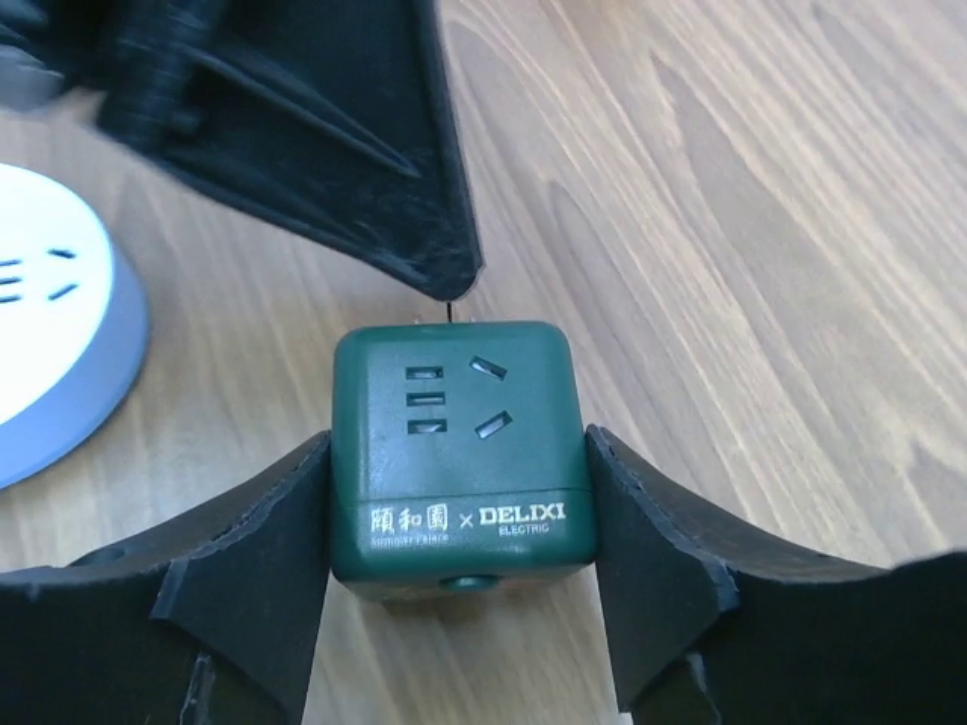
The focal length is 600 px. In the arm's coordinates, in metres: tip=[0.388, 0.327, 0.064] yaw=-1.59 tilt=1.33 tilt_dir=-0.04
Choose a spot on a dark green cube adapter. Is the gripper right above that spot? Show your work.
Dark green cube adapter: pixel (461, 484)
Going straight down, the gripper lands at: (465, 444)
Error right in the image ≈ -0.002 m
Error up in the image ≈ -0.016 m
Image right, in the arm's axes = (cos(yaw), sin(yaw)) = (cos(-1.59), sin(-1.59)) = (-0.019, -1.000)
Image up, in the arm's axes = (-sin(yaw), cos(yaw)) = (1.000, -0.019)
Move = error right · image right + error up · image up = -0.002 · (-0.019, -1.000) + (-0.016) · (1.000, -0.019) = (-0.016, 0.002) m
Goal = tip + move = (0.388, 0.327) + (-0.016, 0.002) = (0.372, 0.329) m
Distance to move = √((-0.016)² + 0.002²) = 0.016 m
Lined up (within 0.02 m)? 0.016 < 0.02, so yes
